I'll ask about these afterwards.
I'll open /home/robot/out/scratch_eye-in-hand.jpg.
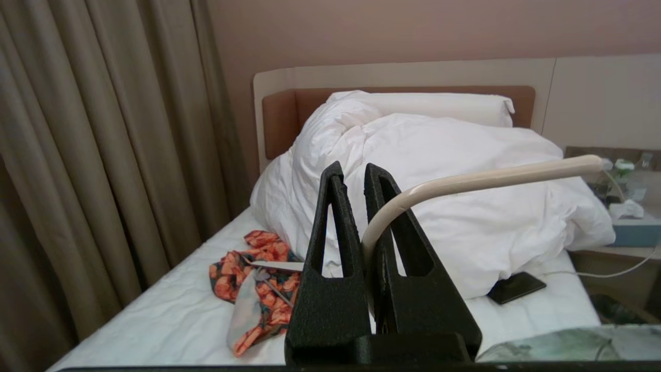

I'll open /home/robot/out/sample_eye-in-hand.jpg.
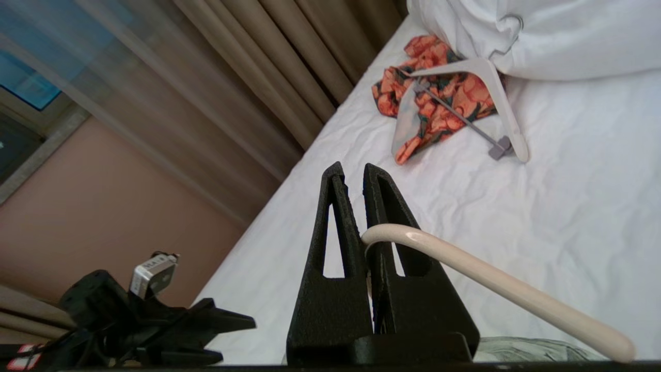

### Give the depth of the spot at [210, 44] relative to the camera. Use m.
1.48 metres

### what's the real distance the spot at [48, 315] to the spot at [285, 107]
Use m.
1.29 metres

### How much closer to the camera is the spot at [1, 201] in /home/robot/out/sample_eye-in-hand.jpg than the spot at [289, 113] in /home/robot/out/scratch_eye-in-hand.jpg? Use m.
0.54 metres

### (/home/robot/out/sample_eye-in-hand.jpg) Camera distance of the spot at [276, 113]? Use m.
1.63 metres

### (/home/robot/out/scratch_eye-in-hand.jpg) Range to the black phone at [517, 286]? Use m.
0.87 metres

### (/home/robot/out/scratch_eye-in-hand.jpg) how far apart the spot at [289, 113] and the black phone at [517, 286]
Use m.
1.29 metres

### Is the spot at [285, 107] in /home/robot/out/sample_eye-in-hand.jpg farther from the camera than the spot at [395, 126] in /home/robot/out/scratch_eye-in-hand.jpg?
yes

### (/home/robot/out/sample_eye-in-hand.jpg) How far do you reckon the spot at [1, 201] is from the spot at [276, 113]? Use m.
1.10 metres

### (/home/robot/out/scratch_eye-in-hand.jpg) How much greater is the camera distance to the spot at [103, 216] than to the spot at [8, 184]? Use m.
0.19 metres

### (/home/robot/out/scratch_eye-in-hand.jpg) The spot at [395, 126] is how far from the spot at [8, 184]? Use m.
1.38 metres

